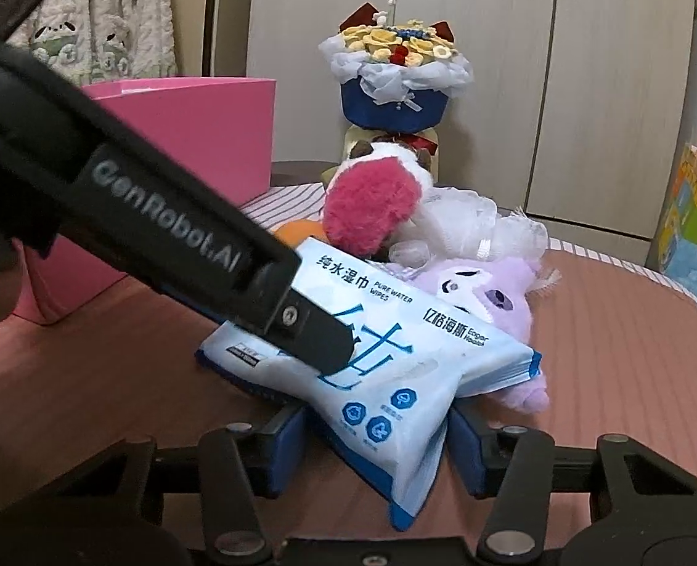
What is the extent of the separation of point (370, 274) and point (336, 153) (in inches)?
36.91

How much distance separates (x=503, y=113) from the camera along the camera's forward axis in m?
0.935

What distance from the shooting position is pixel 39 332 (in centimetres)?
20.0

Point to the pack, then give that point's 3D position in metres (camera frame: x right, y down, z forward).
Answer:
(417,365), at (0.021, 0.025, 0.137)

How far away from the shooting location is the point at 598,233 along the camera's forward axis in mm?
985

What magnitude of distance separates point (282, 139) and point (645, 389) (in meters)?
1.021

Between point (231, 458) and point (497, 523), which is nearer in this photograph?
point (497, 523)

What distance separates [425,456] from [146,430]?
10.3 cm

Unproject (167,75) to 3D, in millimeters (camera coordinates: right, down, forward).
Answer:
(-483, -553, 1063)

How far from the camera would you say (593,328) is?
25.4 centimetres

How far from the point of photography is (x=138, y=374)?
0.598ft

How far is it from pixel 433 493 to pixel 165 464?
9.2cm

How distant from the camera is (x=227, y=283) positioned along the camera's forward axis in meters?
0.088

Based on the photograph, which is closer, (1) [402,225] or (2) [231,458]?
(2) [231,458]

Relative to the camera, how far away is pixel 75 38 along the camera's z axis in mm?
822

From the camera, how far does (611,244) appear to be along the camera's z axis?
3.236 feet

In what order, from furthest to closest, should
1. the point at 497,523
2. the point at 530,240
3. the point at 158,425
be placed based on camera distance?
the point at 530,240 > the point at 158,425 > the point at 497,523

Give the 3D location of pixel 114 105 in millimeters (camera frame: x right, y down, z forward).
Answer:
(-128, -98, 215)
